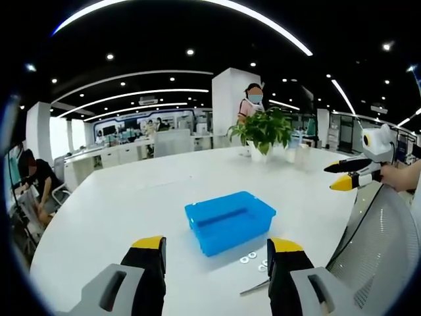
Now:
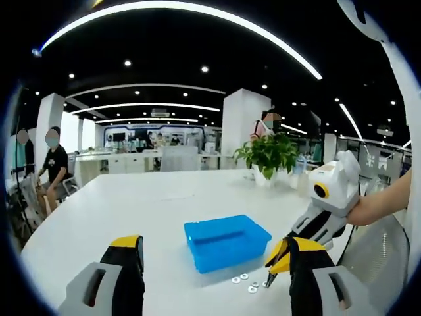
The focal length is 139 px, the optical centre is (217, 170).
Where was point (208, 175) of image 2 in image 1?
[204, 155]
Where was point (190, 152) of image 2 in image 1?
[182, 135]
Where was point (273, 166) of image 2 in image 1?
[268, 142]
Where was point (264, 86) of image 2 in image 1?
[253, 64]
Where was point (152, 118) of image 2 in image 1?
[141, 106]
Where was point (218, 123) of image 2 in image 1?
[207, 104]
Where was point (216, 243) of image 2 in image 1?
[219, 223]
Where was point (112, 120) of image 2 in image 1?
[100, 115]
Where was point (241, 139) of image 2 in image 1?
[232, 117]
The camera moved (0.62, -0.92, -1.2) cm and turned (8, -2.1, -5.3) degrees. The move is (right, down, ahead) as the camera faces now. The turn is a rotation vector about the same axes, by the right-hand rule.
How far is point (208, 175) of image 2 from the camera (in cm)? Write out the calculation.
In image 1: (204, 155)
Lens distortion: small
With the camera's turn undone = (204, 155) rotated by (-8, 2.1, 5.3) degrees = (210, 174)
Shift in x = 210 − 208 = 2 px, too small to triangulate
Estimated depth ≈ 106.0 cm
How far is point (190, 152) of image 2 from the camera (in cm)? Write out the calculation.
In image 1: (182, 135)
Lens distortion: small
With the camera's turn undone = (182, 135) rotated by (-8, 2.1, 5.3) degrees = (191, 153)
Shift in x = 191 − 190 = 1 px, too small to triangulate
Estimated depth ≈ 183.6 cm
